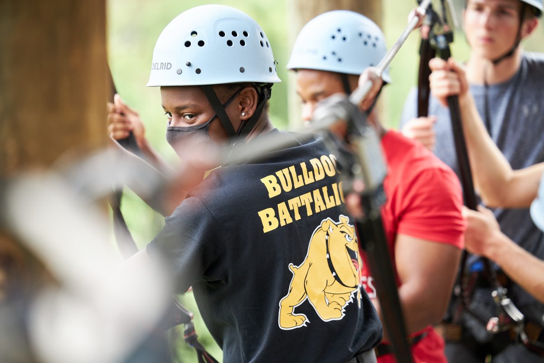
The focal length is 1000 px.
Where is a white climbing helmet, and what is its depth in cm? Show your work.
Location: (212, 49)
Endpoints: (153, 51), (270, 48)
Apparent size = sqrt((270 - 153)^2 + (51 - 48)^2) = 117 px
Real size ≈ 24.0 cm
Depth = focal length * real size / apparent size = 1000 * 24.0 / 117 = 205.1 cm
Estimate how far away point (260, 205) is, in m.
1.863
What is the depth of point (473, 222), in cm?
264.9
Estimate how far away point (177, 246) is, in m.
1.812
